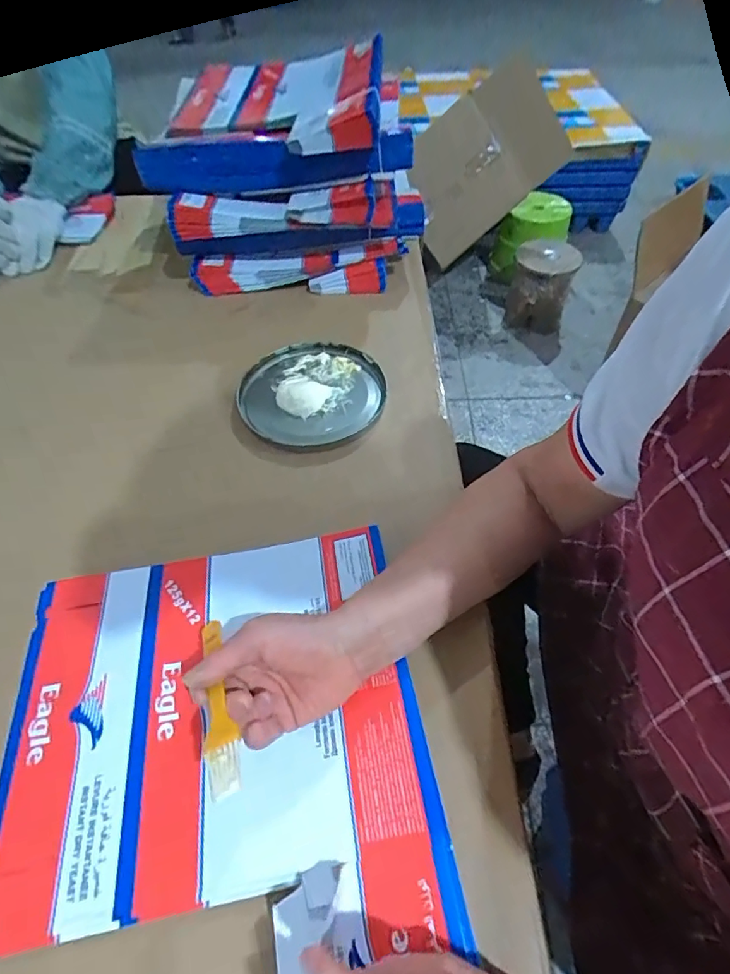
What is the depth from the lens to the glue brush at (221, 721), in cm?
32.2
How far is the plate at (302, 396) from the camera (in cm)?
57.5
